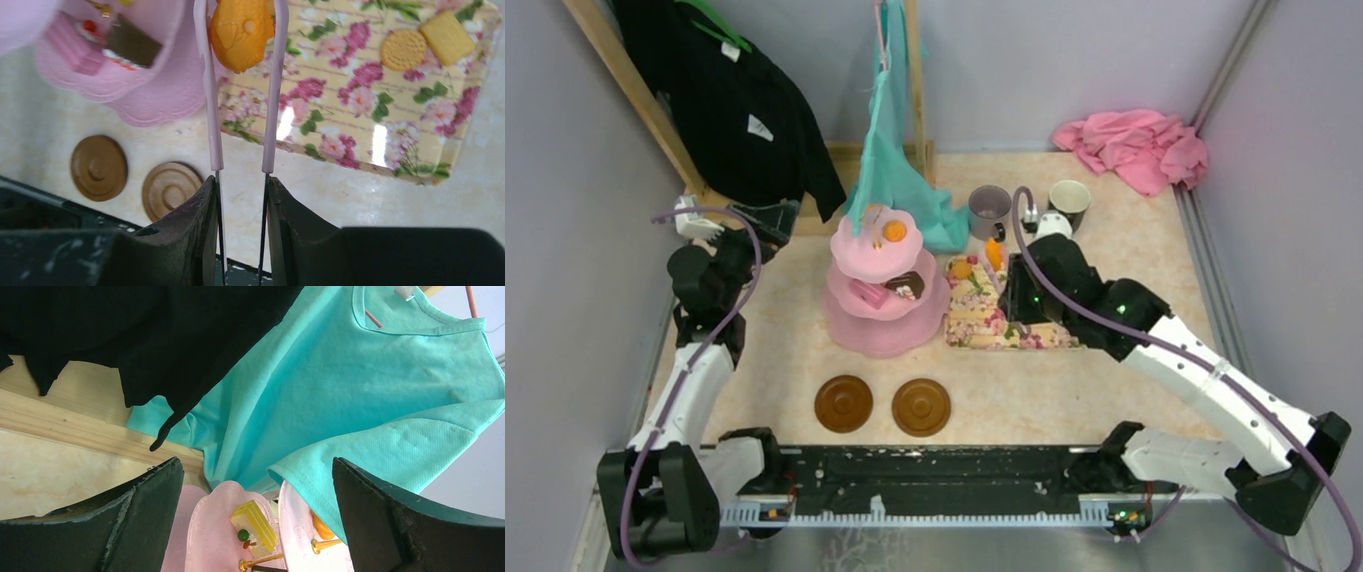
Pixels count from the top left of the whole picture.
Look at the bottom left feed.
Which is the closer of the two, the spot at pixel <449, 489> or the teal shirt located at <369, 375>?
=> teal shirt located at <369, 375>
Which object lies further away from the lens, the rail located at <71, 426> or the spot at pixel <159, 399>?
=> spot at pixel <159, 399>
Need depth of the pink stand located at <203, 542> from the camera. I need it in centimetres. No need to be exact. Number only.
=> 28
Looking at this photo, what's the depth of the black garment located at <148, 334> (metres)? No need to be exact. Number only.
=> 0.27
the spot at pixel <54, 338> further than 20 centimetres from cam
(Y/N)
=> Y
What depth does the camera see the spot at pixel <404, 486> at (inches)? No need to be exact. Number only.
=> 8
